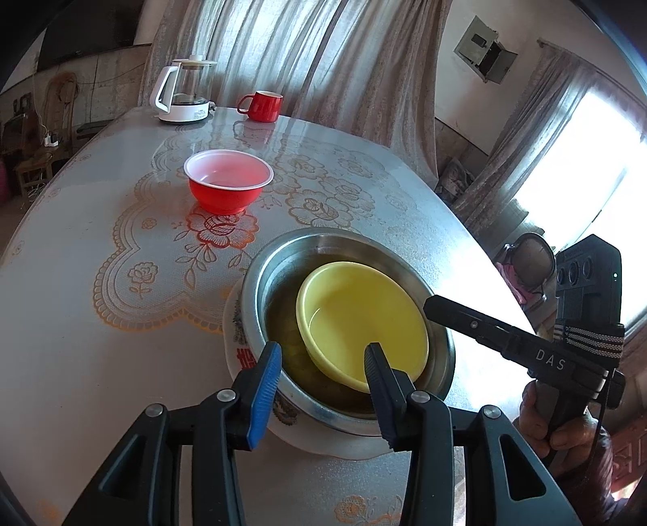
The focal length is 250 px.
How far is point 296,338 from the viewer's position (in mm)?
168

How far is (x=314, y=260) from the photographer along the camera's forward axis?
0.214 m

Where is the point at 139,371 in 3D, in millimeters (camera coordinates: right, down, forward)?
(-143, 70, 147)

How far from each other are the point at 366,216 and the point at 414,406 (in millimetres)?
384

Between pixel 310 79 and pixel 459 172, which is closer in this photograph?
pixel 310 79

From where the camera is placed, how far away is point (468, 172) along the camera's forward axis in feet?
7.357

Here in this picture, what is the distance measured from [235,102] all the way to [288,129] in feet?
4.008

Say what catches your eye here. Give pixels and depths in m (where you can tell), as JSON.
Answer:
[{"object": "yellow bowl", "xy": [364, 320], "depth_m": 0.228}, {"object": "steel dish", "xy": [279, 259], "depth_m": 0.186}, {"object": "bright window", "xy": [586, 162]}, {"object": "red mug", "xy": [261, 106], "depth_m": 0.542}, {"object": "table", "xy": [101, 364]}]

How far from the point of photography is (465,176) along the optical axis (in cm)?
217.5

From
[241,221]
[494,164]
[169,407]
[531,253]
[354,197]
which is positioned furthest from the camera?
[494,164]

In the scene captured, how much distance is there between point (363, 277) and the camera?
22.4cm

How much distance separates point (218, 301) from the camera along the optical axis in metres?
0.216

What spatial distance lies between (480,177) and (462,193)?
1.095ft

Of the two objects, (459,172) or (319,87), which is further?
(459,172)

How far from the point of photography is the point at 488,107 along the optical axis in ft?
5.634

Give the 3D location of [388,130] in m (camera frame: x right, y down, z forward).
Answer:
(0.495, -1.114, 1.534)

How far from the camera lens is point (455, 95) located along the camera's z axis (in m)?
1.680

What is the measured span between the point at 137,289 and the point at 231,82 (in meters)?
1.748
